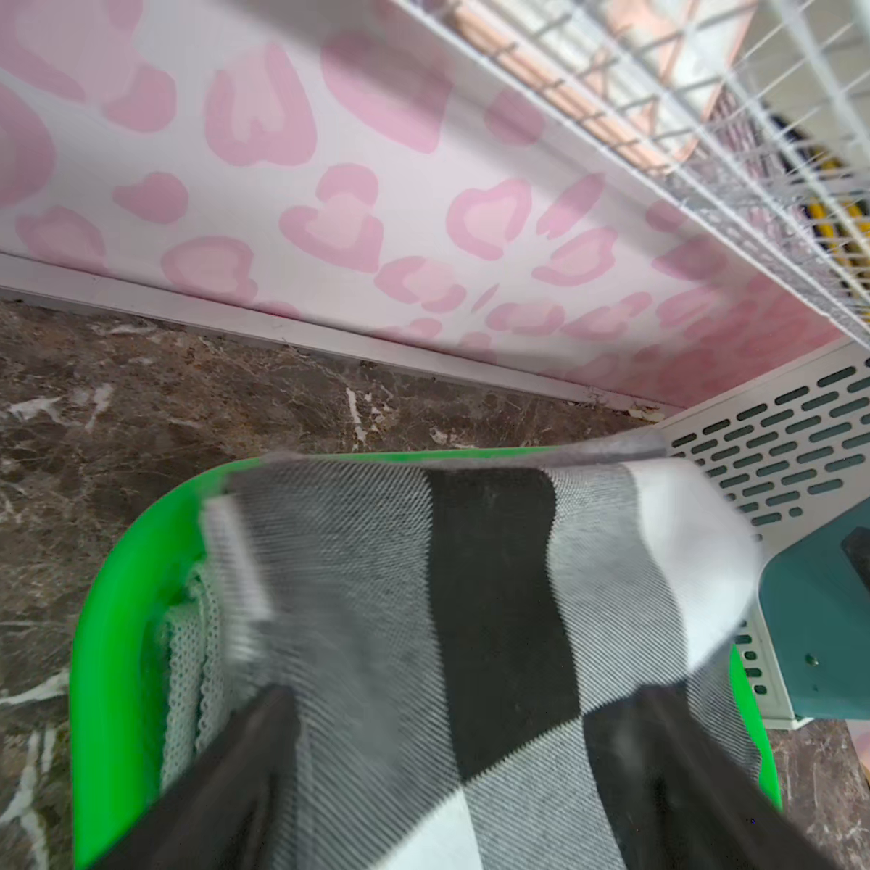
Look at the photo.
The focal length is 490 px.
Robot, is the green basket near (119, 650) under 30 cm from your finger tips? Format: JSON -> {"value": true}
